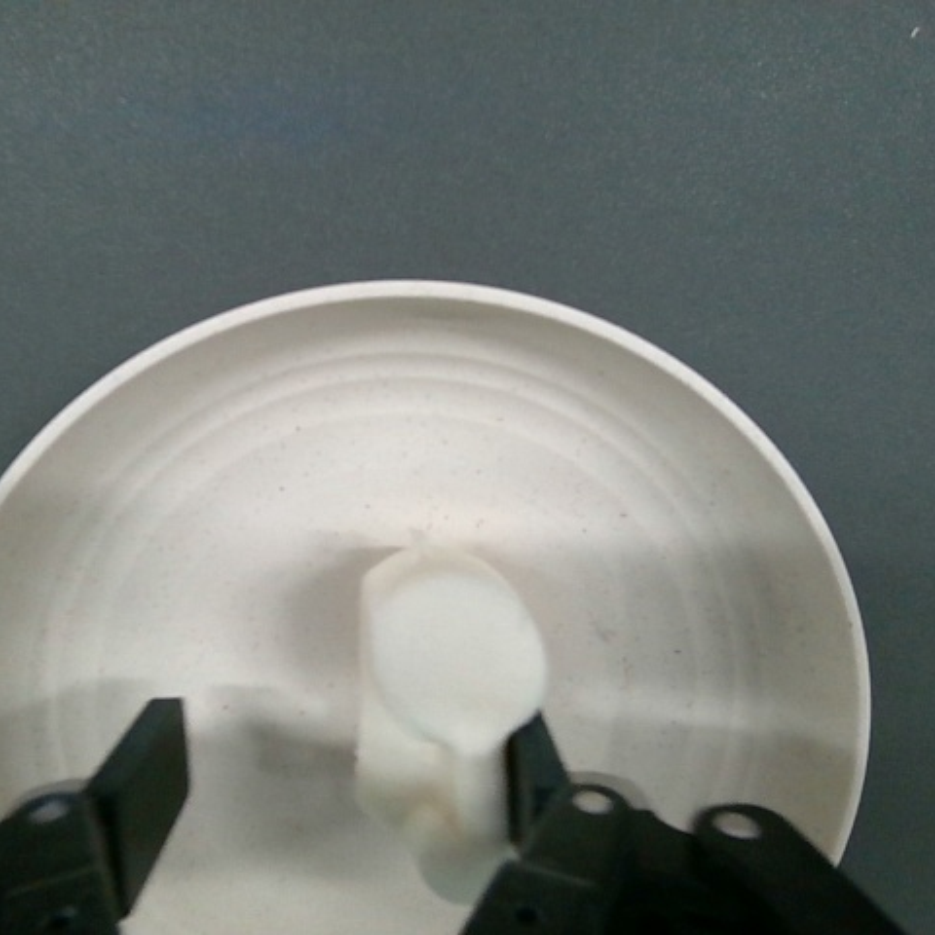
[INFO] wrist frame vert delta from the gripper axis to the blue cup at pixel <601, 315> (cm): blue cup not found
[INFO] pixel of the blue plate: no blue plate visible
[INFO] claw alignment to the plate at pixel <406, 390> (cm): 1 right and 8 up
